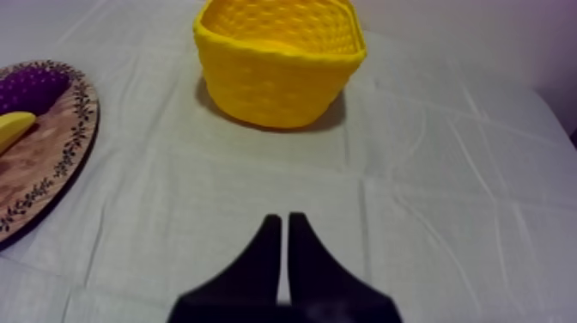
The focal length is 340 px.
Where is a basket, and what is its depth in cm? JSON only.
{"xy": [275, 86], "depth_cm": 31.5}
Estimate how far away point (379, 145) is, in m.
0.396
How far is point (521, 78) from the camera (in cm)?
66.3
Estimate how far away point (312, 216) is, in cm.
31.1
